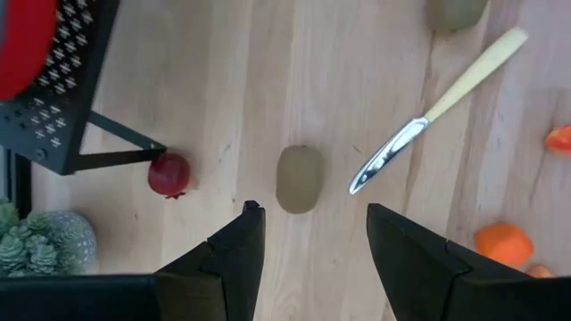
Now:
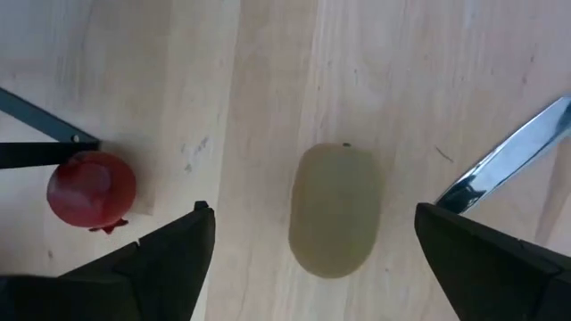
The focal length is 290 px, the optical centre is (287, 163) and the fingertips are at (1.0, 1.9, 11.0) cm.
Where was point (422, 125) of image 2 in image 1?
[345, 133]
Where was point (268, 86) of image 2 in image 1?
[264, 114]
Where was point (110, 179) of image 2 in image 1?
[179, 168]
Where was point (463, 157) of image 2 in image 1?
[367, 150]
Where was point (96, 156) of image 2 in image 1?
[171, 156]
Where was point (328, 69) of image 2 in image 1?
[296, 104]
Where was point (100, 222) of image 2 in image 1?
[173, 192]
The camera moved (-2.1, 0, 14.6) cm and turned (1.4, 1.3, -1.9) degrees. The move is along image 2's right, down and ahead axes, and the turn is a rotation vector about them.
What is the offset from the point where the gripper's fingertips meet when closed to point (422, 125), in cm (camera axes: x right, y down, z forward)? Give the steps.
Same point in image 1: (345, 133)
Lens distortion: small
Corrected for the turn = (345, 133) rotated by (-1.4, -1.3, 1.9) degrees = (339, 142)
Parallax in x = 339 - 422 = -83 px
Pixels from centre = 339 - 287 = 52 px
Depth = (focal length * move right - pixels from centre * move ahead) / parallax = (290 * (-2.1) - 52 * 14.6) / (-83) = (-609 - 759.2) / (-83) = -1368.2 / (-83) = 16.5 cm
Right of the camera = (x - centre x) * depth / focal length = (422 - 287) * 16.5 / 290 = 7.7 cm
Down from the camera = (y - centre y) * depth / focal length = (125 - 163) * 16.5 / 290 = -2.2 cm
From the fingertips = (right, down, depth) - fingertips = (7.7, -2.2, 16.5) - (1.0, 1.9, 11.0) = (6.7, -4.1, 5.5) cm
Is that point where the fingertips would close? no
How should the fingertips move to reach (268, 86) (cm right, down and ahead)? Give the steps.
Same point in image 1: (264, 114)
Lens distortion: small
Corrected for the turn = (264, 114) rotated by (-1.4, -1.3, 1.9) degrees = (259, 120)
Parallax in y = 120 - 86 = 34 px
Pixels from centre = 120 - 163 = -43 px
Depth = (focal length * move down - pixels from centre * move ahead) / parallax = (290 * 0 - (-43) * 14.6) / 34 = (0 - (-627.8)) / 34 = 627.8 / 34 = 18.5 cm
Right of the camera = (x - centre x) * depth / focal length = (268 - 287) * 18.5 / 290 = -1.2 cm
Down from the camera = (y - centre y) * depth / focal length = (86 - 163) * 18.5 / 290 = -4.9 cm
From the fingertips = (right, down, depth) - fingertips = (-1.2, -4.9, 18.5) - (1.0, 1.9, 11.0) = (-2.2, -6.8, 7.5) cm
Is that point where the fingertips would close? no
